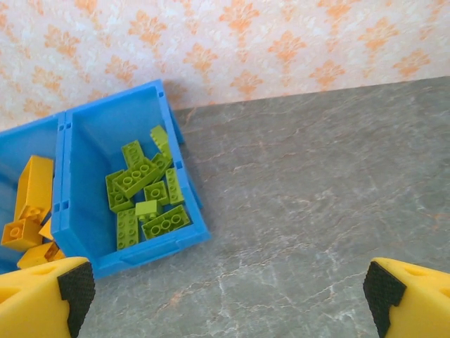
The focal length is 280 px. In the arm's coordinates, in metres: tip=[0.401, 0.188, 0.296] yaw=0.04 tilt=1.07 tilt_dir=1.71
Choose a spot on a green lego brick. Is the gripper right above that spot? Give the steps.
Green lego brick: pixel (127, 221)
Going straight down, the gripper lands at: (269, 330)
Offset right in the picture ≈ -0.197 m
Offset up in the picture ≈ 0.143 m
Picture right, in the arm's axes = (cos(yaw), sin(yaw)) = (cos(0.04), sin(0.04)) = (0.999, 0.040)
Picture up, in the arm's axes = (-sin(yaw), cos(yaw)) = (-0.040, 0.999)
Move = offset right · picture right + offset up · picture up = -0.197 · (0.999, 0.040) + 0.143 · (-0.040, 0.999) = (-0.203, 0.135) m
Goal = tip + move = (0.401, 0.188) + (-0.203, 0.135) = (0.198, 0.323) m
Distance to move = √((-0.203)² + 0.135²) = 0.244 m
Lined up (within 0.02 m)? 0.244 ≥ 0.02, so no
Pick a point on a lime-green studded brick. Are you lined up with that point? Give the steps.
Lime-green studded brick: pixel (176, 196)
Going straight down, the gripper lands at: (269, 330)
Offset right in the picture ≈ -0.124 m
Offset up in the picture ≈ 0.176 m
Picture right, in the arm's axes = (cos(yaw), sin(yaw)) = (cos(0.04), sin(0.04)) = (0.999, 0.040)
Picture up, in the arm's axes = (-sin(yaw), cos(yaw)) = (-0.040, 0.999)
Move = offset right · picture right + offset up · picture up = -0.124 · (0.999, 0.040) + 0.176 · (-0.040, 0.999) = (-0.131, 0.171) m
Goal = tip + move = (0.401, 0.188) + (-0.131, 0.171) = (0.270, 0.359) m
Distance to move = √((-0.131)² + 0.171²) = 0.215 m
Lined up (within 0.02 m)? 0.215 ≥ 0.02, so no
